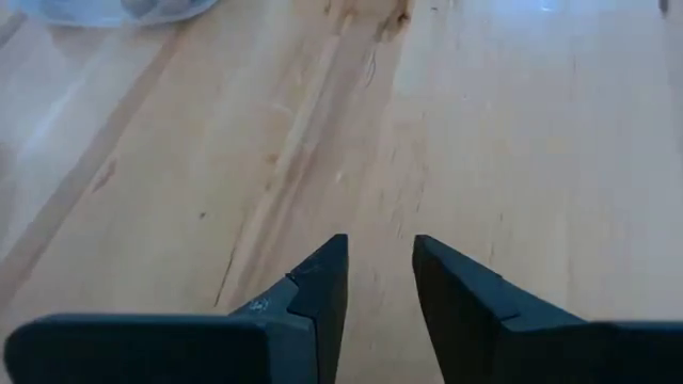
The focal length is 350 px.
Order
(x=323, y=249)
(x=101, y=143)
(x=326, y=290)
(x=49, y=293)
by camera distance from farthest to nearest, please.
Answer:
1. (x=101, y=143)
2. (x=49, y=293)
3. (x=323, y=249)
4. (x=326, y=290)

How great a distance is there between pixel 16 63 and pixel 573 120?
312 mm

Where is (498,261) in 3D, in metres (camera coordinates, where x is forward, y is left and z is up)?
(0.135, -0.061, -0.026)

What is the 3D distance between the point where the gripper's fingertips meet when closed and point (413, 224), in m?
0.040

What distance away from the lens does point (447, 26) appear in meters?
0.194

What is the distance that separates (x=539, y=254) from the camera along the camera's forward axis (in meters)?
0.136

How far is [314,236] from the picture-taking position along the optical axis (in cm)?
14.5

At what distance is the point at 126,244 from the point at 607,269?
19.7 cm

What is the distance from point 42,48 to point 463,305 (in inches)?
10.93

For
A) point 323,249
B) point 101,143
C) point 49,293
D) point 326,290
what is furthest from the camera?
point 101,143

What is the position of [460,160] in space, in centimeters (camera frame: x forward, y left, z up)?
(15.6, -5.2, 1.6)

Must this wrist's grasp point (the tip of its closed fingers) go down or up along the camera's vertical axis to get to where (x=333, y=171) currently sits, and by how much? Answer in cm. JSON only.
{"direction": "up", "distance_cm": 3.0}

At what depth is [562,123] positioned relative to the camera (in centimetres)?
16.1

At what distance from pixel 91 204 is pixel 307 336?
0.156m

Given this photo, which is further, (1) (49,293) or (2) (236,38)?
(2) (236,38)

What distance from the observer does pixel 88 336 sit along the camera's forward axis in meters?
0.035

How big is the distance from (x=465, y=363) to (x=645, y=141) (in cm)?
15.3

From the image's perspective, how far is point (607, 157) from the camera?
0.152 metres

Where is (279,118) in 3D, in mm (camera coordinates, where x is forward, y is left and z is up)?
(174, 33, 38)

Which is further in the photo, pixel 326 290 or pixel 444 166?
pixel 444 166

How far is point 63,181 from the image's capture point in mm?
167

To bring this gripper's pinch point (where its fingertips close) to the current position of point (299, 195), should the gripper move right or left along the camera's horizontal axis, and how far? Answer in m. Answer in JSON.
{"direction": "left", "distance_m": 0.030}

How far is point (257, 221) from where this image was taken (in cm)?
15.0

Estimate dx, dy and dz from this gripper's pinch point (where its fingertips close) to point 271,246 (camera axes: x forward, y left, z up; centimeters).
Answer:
(3.5, 4.1, -0.3)

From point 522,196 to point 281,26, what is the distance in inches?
6.37

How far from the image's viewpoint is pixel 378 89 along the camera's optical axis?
17.8 cm

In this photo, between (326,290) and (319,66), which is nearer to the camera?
(326,290)
